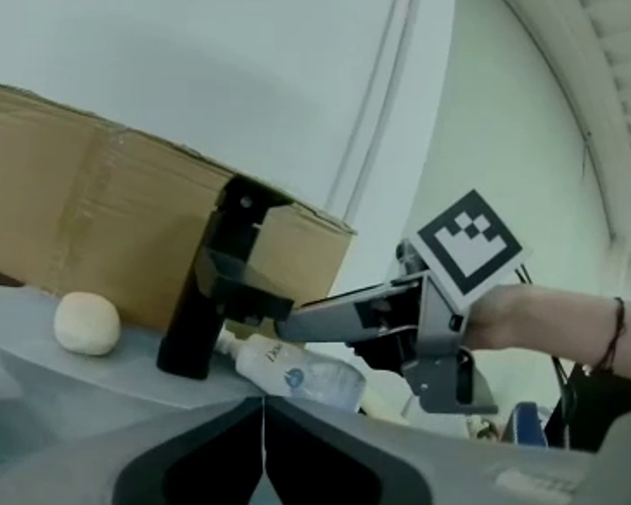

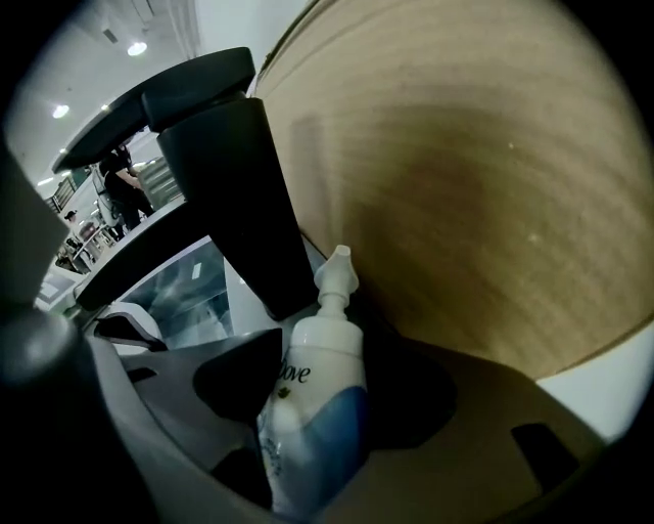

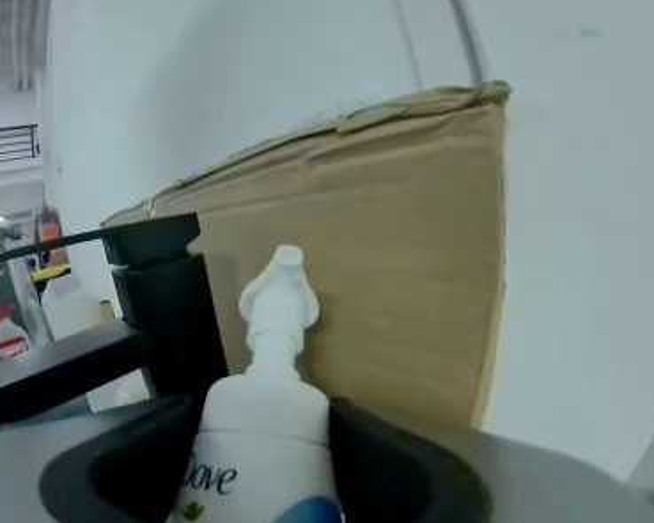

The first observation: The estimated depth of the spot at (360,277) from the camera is 37cm.
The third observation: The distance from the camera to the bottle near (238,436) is 7cm.
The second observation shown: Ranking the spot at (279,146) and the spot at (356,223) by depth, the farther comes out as the spot at (279,146).
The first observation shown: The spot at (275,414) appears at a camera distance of 9cm.
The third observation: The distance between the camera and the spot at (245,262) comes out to 17cm.
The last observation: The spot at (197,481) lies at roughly 6cm from the camera.
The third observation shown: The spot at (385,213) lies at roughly 11cm from the camera.
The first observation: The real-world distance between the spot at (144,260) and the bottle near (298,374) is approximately 19cm.
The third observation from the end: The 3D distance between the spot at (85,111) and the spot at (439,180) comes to 84cm.
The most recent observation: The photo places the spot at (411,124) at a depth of 10cm.
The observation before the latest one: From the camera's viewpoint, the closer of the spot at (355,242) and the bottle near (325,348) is the bottle near (325,348).
